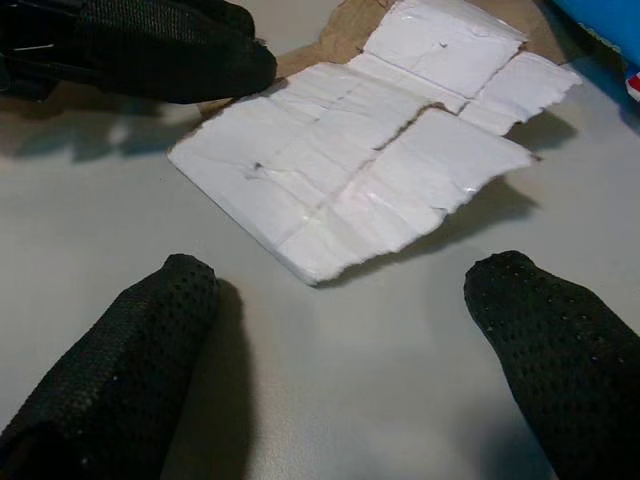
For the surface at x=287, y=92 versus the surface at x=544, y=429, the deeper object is the surface at x=287, y=92.
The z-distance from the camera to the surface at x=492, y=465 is 7.8 cm.
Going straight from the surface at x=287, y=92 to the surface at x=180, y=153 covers 4.2 cm.
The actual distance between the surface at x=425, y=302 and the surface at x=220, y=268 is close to 5.2 cm.
